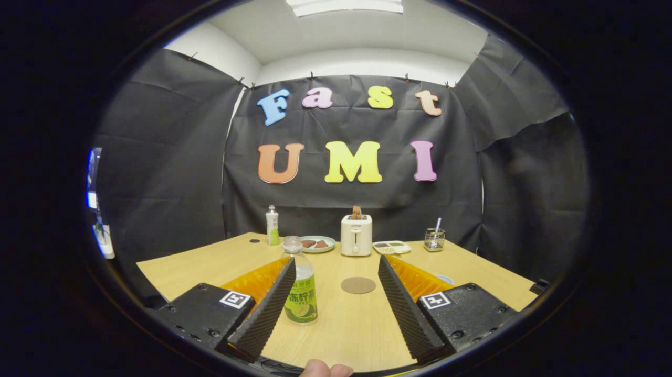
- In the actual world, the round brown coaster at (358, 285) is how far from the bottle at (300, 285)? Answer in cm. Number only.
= 23.8
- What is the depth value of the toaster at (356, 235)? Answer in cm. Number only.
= 61.8
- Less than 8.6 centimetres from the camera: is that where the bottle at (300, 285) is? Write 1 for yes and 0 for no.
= 0
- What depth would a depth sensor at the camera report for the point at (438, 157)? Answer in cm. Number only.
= 93.1
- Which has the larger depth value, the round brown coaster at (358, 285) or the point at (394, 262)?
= round brown coaster at (358, 285)
